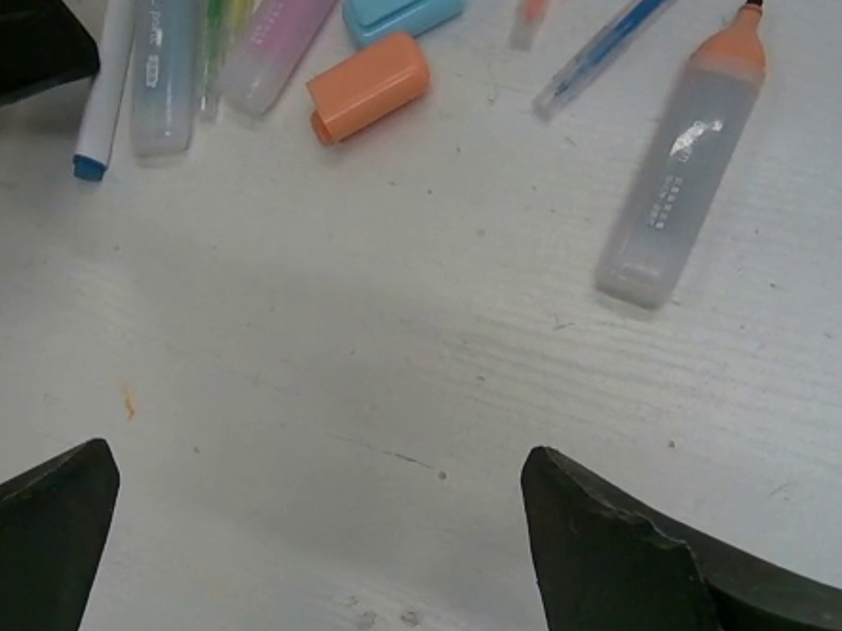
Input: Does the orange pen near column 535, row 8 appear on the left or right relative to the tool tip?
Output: Right.
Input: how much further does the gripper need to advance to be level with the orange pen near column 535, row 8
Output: Around 7.1 inches.
